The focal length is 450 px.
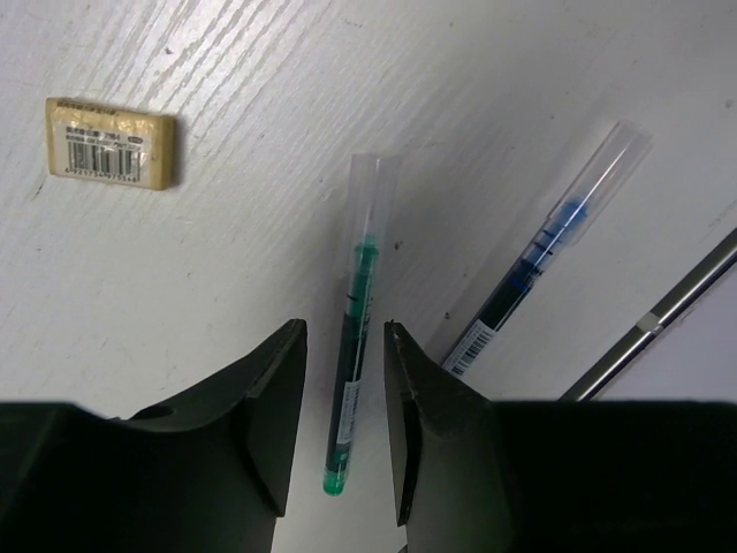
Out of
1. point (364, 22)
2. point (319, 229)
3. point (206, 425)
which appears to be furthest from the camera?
point (319, 229)

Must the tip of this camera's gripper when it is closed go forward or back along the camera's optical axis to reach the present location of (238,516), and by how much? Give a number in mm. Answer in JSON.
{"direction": "back", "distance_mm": 77}

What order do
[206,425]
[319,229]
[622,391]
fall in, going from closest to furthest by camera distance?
1. [206,425]
2. [319,229]
3. [622,391]

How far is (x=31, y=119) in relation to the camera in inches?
5.45

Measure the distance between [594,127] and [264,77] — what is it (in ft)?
0.367

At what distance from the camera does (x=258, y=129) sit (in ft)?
0.476

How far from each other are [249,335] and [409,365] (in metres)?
0.087

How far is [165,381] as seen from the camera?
0.175 m

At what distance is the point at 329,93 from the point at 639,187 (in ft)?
0.381

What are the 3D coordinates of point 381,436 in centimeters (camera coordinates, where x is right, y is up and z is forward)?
(0.9, -6.6, 19.3)

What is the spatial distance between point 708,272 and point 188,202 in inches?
7.86

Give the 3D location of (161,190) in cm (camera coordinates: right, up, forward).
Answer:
(-6.2, 2.8, 14.1)

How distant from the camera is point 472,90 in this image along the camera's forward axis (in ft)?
0.481

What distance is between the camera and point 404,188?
0.156 meters

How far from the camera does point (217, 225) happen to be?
155 millimetres

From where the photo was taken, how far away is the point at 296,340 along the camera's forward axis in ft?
0.405

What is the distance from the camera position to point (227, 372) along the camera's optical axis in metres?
0.098

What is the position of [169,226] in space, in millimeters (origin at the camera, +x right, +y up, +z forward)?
(-65, 19, 154)

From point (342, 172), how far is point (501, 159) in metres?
0.055

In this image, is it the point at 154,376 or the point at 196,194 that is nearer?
the point at 196,194

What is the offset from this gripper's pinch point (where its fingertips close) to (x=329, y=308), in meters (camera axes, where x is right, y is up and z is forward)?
(-0.006, 0.007, 0.020)

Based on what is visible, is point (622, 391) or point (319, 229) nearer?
point (319, 229)

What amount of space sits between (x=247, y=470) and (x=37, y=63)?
0.450 feet

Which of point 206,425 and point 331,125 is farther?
point 331,125

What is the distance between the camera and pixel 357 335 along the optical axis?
16.8 centimetres

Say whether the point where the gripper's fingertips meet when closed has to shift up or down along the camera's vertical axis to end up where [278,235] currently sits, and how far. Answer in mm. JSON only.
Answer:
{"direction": "up", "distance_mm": 33}

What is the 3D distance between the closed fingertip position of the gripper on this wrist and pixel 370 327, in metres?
0.026
